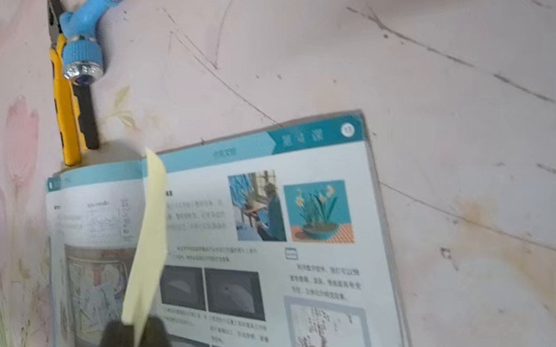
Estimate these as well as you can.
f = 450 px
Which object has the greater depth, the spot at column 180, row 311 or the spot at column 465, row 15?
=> spot at column 180, row 311
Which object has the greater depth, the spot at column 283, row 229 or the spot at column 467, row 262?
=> spot at column 283, row 229
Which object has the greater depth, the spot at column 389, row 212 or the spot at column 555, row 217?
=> spot at column 389, row 212
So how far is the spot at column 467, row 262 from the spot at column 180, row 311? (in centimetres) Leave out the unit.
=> 19.0
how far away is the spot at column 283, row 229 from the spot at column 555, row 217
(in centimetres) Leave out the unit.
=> 12.0
